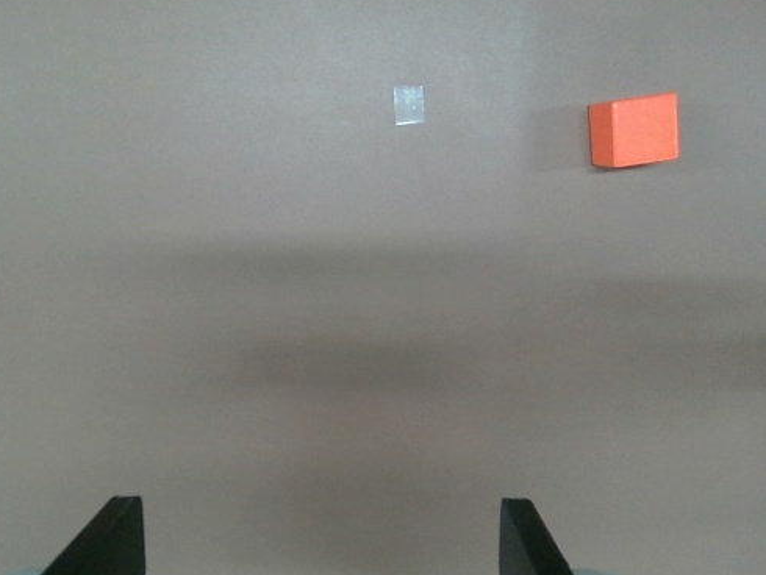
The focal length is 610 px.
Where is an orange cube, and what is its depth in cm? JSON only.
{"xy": [633, 130], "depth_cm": 45.2}
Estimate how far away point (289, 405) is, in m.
0.551
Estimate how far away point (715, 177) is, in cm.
50.7
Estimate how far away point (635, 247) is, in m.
0.520
